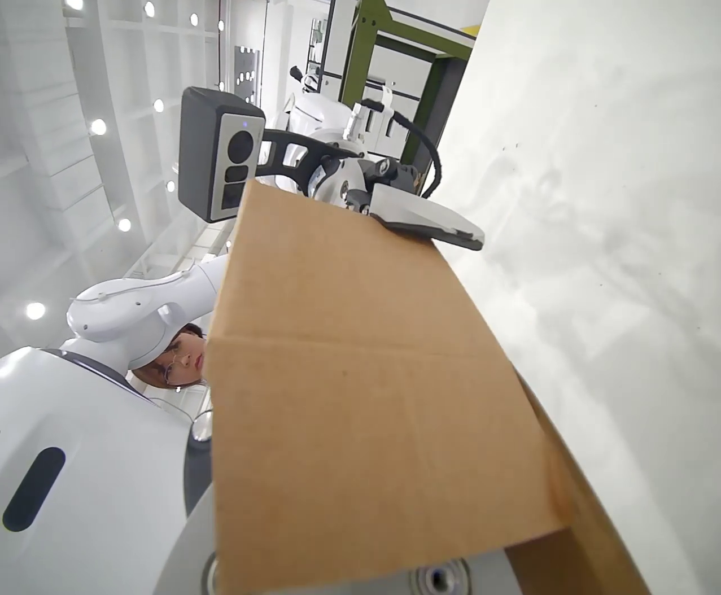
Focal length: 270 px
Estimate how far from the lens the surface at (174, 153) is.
Close to 406.3 centimeters.
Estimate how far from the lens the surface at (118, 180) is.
Close to 337.4 centimeters.
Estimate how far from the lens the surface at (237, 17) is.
Close to 398.9 centimeters.
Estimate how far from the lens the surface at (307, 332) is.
Close to 6.1 centimeters.
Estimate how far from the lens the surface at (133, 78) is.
Close to 304.4 centimeters.
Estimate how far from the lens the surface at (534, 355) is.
Close to 26.4 centimeters.
